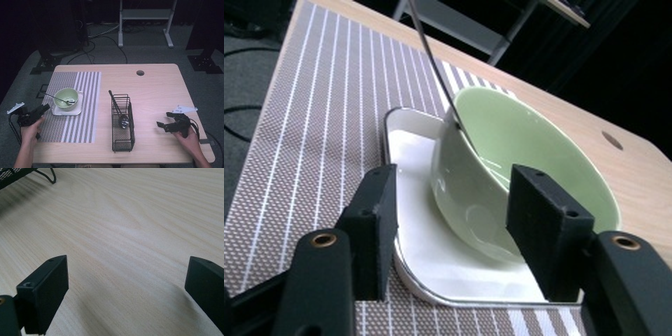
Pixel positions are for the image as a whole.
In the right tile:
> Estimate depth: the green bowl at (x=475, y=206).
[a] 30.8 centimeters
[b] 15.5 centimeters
[b] 15.5 centimeters
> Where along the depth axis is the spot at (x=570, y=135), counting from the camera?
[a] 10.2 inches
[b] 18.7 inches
[b] 18.7 inches
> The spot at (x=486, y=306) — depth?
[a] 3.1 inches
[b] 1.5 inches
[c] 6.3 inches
[c] 6.3 inches
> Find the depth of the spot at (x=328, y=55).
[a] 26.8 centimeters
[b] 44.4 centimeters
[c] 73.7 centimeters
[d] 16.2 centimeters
[a] 26.8 centimeters
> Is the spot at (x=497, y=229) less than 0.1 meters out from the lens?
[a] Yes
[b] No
[b] No
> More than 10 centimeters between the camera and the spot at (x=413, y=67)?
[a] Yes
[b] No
[a] Yes
